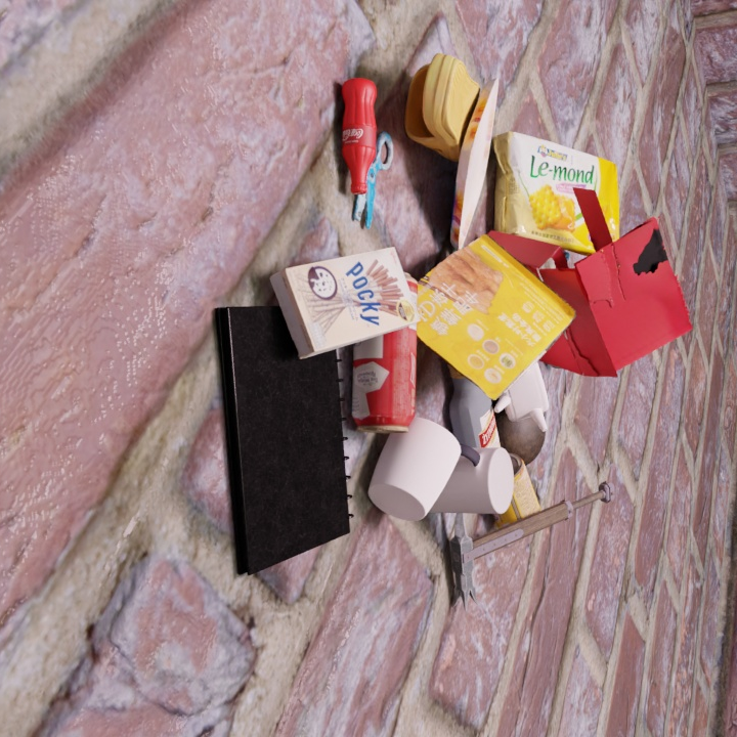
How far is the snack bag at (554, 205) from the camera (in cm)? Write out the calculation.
Edge pixels: (494, 197), (619, 197)
True size parallel to the image plane ≈ 19.0 cm
Size in the image = 619 - 494 = 125 px
Focal length ≈ 940 px
Depth = focal length × true size / size in the image = 940 × 19.0 / 125 = 142.9 cm
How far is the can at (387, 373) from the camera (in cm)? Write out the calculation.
Edge pixels: (384, 333), (382, 432)
True size parallel to the image plane ≈ 10.5 cm
Size in the image = √((384 - 382)² + (432 - 333)²) = 99 px
Depth = focal length × true size / size in the image = 940 × 10.5 / 99 = 99.7 cm
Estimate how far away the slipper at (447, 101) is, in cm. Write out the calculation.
Edge pixels: (453, 56), (425, 147)
True size parallel to the image plane ≈ 11.3 cm
Size in the image = √((453 - 425)² + (147 - 56)²) = 95 px
Depth = focal length × true size / size in the image = 940 × 11.3 / 95 = 111.8 cm
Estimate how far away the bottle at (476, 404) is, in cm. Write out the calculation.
Edge pixels: (456, 370), (467, 446)
True size parallel to the image plane ≈ 10.0 cm
Size in the image = √((467 - 456)² + (446 - 370)²) = 77 px
Depth = focal length × true size / size in the image = 940 × 10.0 / 77 = 122.1 cm
